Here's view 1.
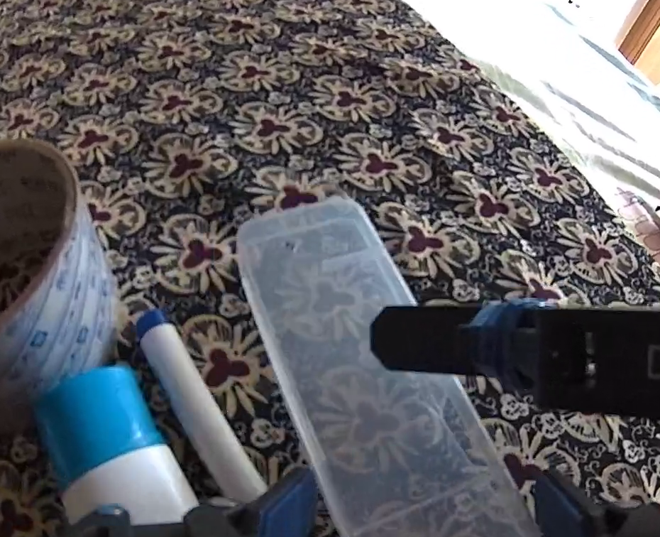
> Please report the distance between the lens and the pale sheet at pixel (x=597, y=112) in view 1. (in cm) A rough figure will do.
51 centimeters
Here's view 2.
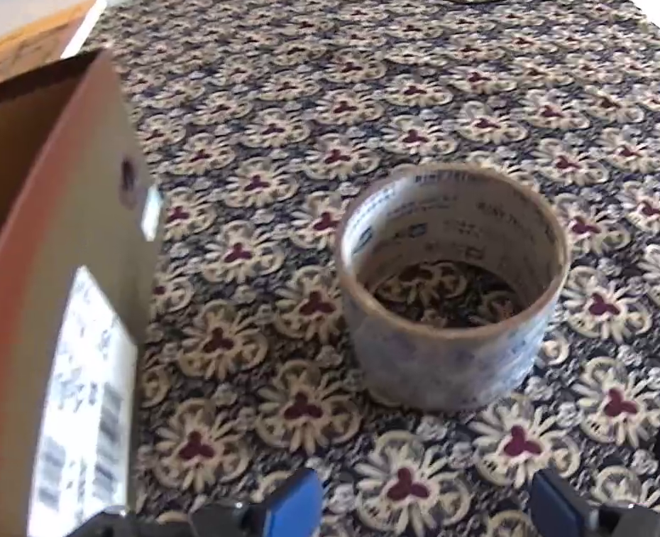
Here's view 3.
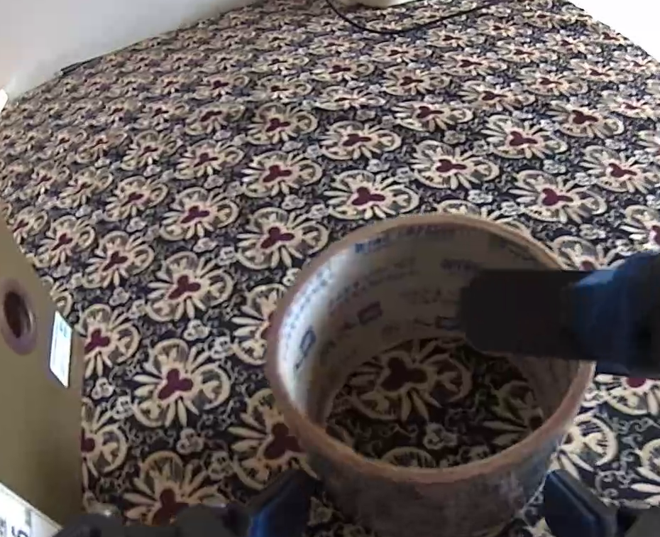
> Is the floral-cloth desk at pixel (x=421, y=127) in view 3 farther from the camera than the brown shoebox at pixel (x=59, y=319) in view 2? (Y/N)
Y
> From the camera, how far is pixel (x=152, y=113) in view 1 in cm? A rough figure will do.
25 centimeters
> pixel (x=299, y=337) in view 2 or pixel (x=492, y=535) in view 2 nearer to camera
Pixel (x=492, y=535) in view 2
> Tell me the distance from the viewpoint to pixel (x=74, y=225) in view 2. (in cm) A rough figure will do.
18 centimeters
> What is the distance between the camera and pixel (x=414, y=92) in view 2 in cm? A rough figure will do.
33 centimeters
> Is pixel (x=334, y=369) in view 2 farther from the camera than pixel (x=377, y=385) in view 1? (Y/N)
Y
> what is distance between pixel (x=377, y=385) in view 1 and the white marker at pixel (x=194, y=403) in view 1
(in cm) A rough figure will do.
6 centimeters
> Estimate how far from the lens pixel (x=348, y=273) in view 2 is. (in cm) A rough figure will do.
17 centimeters
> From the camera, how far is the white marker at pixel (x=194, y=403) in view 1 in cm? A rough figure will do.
16 centimeters
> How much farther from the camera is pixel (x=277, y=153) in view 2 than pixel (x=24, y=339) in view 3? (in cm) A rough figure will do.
14 centimeters
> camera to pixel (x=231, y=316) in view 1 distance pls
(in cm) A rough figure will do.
19 centimeters
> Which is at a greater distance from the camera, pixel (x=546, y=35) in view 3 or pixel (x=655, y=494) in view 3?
Pixel (x=546, y=35) in view 3
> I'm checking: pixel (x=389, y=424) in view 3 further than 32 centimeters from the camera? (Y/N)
N
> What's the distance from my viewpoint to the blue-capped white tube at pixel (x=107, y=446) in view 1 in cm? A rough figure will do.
14 centimeters
